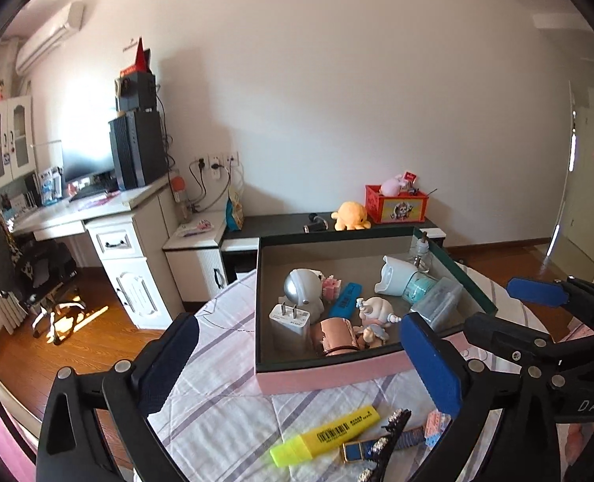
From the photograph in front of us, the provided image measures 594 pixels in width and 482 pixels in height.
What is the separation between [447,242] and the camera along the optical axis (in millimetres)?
1656

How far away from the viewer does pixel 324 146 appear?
1288 mm

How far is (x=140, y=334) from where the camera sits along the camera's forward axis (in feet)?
3.563

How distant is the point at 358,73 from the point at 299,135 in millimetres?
516

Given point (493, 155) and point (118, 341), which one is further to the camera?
point (493, 155)

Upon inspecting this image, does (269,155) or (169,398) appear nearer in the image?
(169,398)

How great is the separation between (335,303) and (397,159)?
131.9 centimetres

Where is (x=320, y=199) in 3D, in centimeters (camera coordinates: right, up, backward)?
(13.9, 24.9, -142.8)

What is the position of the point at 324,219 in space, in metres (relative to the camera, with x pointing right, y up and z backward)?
(0.149, 0.116, -1.314)

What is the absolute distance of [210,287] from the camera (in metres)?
1.194

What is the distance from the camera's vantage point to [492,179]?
142.8 cm

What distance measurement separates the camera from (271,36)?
97.0 cm

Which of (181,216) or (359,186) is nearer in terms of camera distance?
(181,216)

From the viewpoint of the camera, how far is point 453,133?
4.167 feet

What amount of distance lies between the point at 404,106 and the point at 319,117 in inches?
21.30

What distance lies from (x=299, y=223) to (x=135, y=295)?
0.949 m

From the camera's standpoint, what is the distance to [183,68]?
0.994 meters

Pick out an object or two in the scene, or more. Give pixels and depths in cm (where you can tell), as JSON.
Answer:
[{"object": "clear case", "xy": [437, 300]}, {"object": "small doll", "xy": [376, 315], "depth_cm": 25.6}, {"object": "yellow highlighter", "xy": [326, 434], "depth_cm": 15.9}, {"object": "white plug charger", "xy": [288, 323], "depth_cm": 23.7}, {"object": "copper cup", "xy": [337, 335], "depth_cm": 23.1}, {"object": "black jewelled hair clip", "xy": [381, 453]}]
